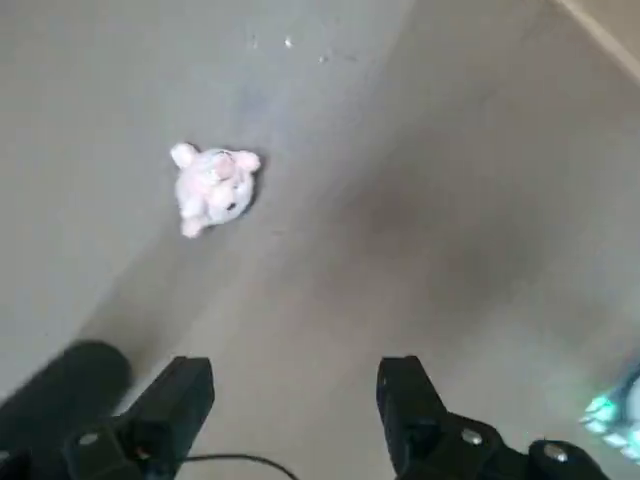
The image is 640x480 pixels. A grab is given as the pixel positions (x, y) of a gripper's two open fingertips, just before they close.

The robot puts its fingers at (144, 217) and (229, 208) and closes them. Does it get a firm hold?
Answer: No

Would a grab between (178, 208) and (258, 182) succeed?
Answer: Yes

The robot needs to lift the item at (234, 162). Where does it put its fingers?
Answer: [[190, 147], [240, 224]]

